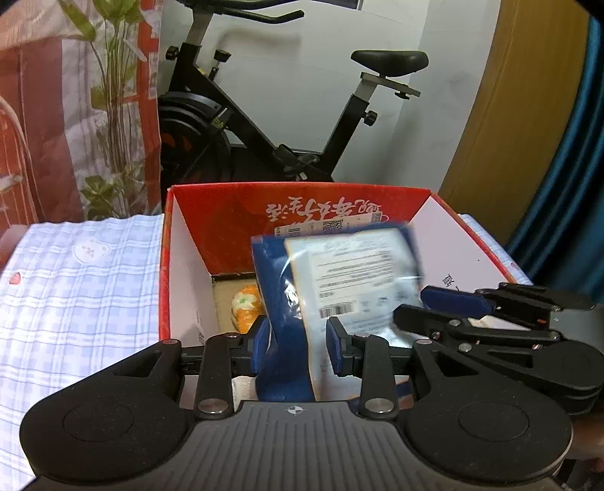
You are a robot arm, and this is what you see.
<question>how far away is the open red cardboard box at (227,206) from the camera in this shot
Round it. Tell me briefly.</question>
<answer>Approximately 0.26 m.</answer>
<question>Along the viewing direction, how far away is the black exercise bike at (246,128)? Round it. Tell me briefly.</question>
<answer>Estimated at 0.87 m.</answer>
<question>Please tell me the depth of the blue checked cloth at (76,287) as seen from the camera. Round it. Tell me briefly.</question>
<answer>Maybe 0.27 m.</answer>
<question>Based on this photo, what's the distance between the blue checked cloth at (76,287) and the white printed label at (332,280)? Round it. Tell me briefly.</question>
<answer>About 0.31 m, straight-line.</answer>
